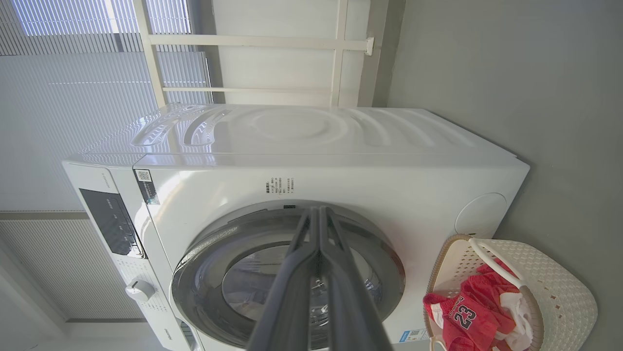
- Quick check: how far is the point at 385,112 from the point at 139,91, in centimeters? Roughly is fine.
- 106 centimeters
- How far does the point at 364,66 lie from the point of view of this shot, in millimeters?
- 1033 millimeters
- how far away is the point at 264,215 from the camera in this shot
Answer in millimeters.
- 372 millimeters
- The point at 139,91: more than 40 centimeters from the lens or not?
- Yes
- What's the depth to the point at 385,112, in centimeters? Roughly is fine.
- 66 centimeters
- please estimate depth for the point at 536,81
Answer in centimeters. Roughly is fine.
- 40 centimeters
